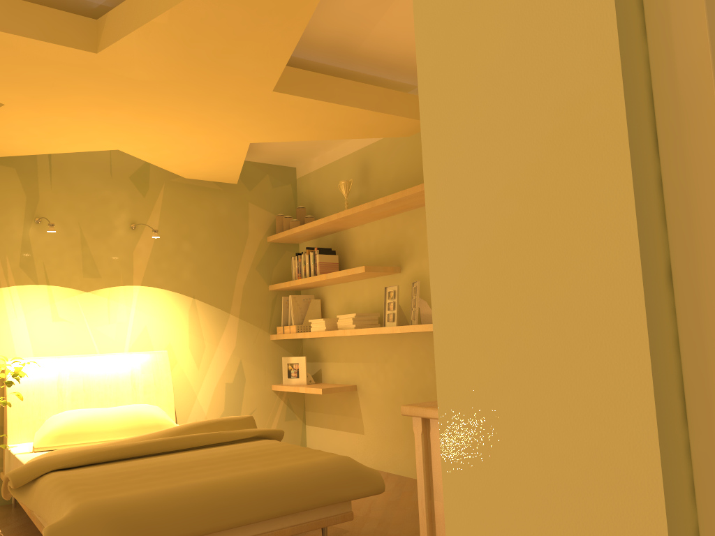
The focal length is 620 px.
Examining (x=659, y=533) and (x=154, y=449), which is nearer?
(x=659, y=533)

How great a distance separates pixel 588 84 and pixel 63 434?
349cm

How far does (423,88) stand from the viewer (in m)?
0.98

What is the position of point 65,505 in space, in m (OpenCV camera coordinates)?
(-0.98, 0.80, 2.08)

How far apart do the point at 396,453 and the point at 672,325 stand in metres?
3.64

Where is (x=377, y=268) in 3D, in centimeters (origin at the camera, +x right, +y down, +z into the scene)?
(13, 0, 403)

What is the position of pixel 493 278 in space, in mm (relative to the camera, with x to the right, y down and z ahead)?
(186, 14, 849)

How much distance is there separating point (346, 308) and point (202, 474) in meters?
2.38

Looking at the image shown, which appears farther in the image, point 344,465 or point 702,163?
point 344,465

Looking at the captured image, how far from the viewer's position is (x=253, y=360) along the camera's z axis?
4890mm

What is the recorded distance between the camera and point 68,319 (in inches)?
163

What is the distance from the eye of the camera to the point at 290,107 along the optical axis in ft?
10.8

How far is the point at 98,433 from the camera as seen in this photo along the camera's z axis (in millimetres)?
3502

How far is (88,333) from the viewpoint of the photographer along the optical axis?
13.8 ft

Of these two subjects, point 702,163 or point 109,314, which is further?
point 109,314

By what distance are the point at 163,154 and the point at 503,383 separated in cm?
360

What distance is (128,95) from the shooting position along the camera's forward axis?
9.99 feet

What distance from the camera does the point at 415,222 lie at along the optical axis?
13.3 ft

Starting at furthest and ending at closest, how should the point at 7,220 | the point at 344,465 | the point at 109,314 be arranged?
1. the point at 109,314
2. the point at 7,220
3. the point at 344,465

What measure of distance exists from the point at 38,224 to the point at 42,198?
180 mm

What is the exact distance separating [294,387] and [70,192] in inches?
82.8

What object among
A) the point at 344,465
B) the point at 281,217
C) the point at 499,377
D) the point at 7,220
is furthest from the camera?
the point at 281,217

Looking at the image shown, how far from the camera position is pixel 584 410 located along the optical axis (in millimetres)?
728
